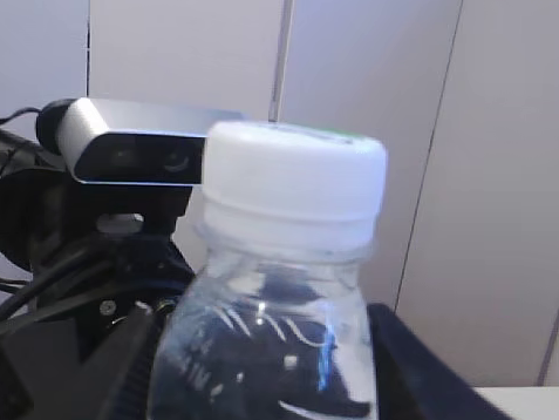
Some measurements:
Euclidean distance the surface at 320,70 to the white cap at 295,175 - 1.2 m.
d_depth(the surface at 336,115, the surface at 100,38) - 0.2 m.
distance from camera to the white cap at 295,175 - 0.1 m.
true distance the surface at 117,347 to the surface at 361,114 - 1.3 m.
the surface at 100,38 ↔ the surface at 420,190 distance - 0.8 m.
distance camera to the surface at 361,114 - 1.3 m.
